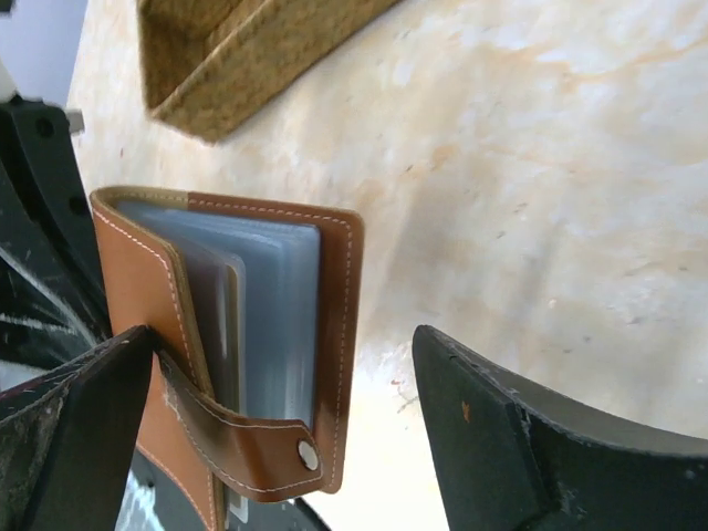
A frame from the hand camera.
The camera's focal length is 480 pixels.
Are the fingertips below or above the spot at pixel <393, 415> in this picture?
Above.

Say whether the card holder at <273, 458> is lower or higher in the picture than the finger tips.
Lower.

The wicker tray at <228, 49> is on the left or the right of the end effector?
Left.

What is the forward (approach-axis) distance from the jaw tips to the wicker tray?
Roughly 7.4 inches.

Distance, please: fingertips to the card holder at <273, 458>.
Roughly 1.5 inches.

